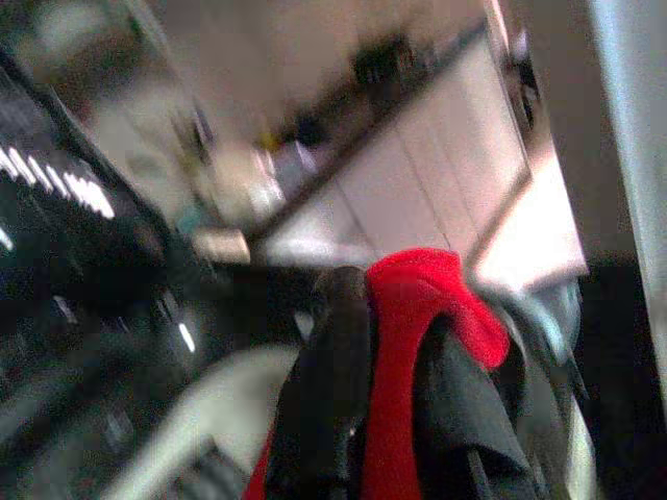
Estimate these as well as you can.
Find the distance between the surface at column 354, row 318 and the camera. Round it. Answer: 0.07 m
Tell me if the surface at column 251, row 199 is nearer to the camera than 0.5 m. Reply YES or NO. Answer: NO
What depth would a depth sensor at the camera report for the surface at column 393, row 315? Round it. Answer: 0.07 m
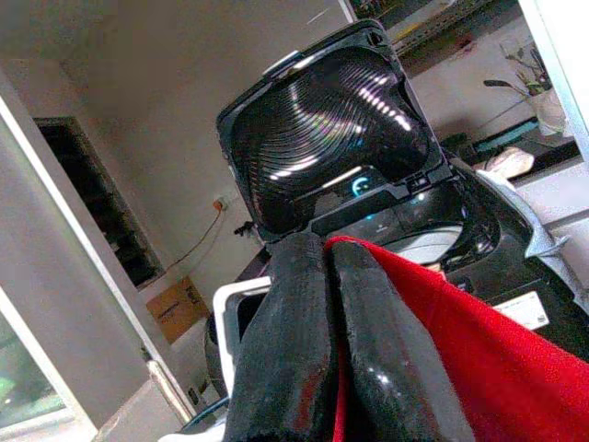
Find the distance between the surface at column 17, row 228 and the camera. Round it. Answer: 0.68 m
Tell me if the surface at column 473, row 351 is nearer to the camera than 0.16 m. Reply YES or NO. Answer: YES
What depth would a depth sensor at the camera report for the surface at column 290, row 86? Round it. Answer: 0.96 m
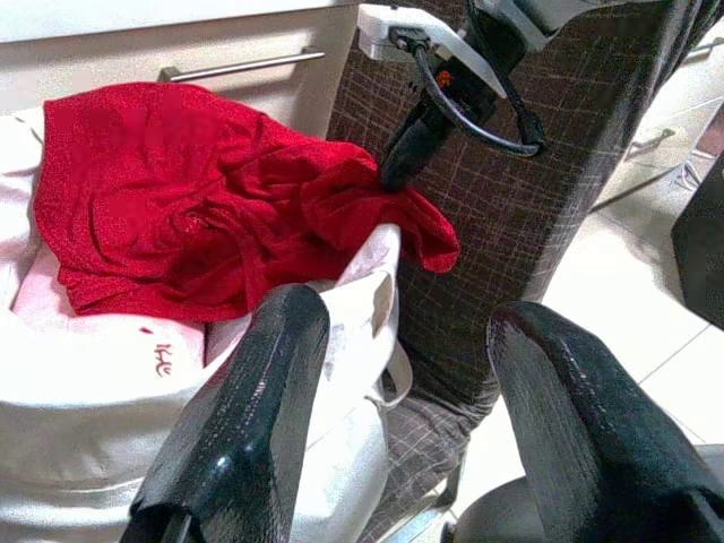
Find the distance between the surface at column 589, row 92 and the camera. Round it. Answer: 0.38 m
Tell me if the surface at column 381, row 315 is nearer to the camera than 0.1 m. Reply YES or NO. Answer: NO
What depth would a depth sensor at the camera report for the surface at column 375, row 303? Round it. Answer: 0.30 m
